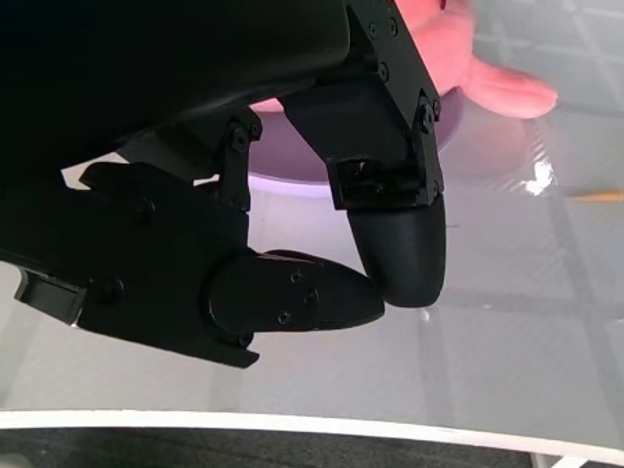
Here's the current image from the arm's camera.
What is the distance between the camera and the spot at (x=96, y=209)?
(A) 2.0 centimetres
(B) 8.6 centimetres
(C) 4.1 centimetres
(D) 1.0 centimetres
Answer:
B
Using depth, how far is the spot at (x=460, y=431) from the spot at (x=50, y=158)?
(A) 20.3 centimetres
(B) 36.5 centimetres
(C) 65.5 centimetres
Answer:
A
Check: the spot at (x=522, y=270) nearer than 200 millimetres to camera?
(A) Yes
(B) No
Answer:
B
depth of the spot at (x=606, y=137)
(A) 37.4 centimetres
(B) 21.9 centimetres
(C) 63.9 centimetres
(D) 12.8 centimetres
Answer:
A
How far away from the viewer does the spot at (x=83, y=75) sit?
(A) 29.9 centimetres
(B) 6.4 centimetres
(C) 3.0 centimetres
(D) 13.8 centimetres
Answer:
B
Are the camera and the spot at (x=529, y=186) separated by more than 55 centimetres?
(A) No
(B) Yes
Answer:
A
